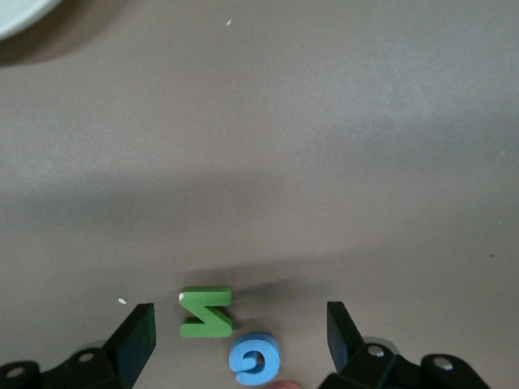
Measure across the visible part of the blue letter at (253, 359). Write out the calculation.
Actual size ≈ 3.2 cm
Edge pixels: (229, 359), (280, 359)
Size in the image = 280 − 229 = 51 px
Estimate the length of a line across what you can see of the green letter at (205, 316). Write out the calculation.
Actual size ≈ 3.2 cm
Edge pixels: (205, 287), (206, 337)
Size in the image = √((206 − 205)² + (337 − 287)²) = 50 px
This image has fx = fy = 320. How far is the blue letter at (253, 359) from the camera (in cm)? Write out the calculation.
Depth = focal length × actual size / size in the image = 320 × 3.2 / 51 = 20.1 cm
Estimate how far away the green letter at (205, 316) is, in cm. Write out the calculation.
Depth = focal length × actual size / size in the image = 320 × 3.2 / 50 = 20.5 cm
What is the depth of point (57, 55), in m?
0.17
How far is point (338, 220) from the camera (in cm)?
18.9
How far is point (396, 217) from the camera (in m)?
0.19
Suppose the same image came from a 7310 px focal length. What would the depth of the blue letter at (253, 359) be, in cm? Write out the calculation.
Depth = focal length × actual size / size in the image = 7310 × 3.2 / 51 = 458.7 cm
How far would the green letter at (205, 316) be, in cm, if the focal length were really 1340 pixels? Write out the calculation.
Depth = focal length × actual size / size in the image = 1340 × 3.2 / 50 = 85.8 cm
